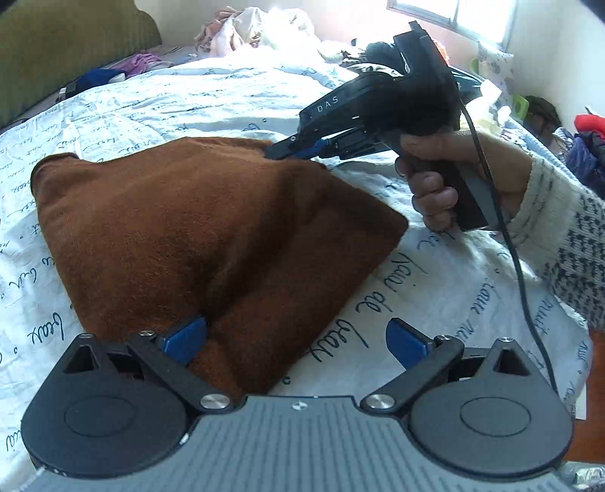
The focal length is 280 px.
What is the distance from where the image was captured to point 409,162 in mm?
209

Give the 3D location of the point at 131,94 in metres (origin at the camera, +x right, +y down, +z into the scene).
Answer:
(-0.340, -0.326, 0.436)

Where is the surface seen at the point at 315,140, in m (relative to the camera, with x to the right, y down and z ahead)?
(0.016, -0.100, 0.235)

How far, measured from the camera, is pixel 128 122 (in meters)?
0.356

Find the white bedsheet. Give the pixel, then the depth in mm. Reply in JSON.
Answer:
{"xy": [226, 98], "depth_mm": 424}

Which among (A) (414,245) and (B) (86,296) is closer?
(B) (86,296)

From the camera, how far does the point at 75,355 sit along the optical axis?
0.221 ft

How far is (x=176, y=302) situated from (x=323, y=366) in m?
0.088

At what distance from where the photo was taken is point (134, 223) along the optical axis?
16.2 centimetres

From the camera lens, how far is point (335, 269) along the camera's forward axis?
17.4 centimetres

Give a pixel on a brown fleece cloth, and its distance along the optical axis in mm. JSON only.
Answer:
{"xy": [197, 235], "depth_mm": 160}

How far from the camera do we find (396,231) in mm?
198

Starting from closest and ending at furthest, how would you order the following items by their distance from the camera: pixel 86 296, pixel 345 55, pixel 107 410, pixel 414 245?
pixel 107 410, pixel 86 296, pixel 414 245, pixel 345 55

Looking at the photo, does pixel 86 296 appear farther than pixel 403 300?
No

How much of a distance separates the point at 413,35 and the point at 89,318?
29.5 centimetres

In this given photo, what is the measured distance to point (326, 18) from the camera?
1495mm

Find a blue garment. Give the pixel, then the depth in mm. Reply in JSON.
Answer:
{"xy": [113, 74], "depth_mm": 722}

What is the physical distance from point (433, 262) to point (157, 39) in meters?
2.385

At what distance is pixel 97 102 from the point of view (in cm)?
39.4

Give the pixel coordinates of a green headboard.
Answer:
[56, 49]

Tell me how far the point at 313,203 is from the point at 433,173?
0.099m
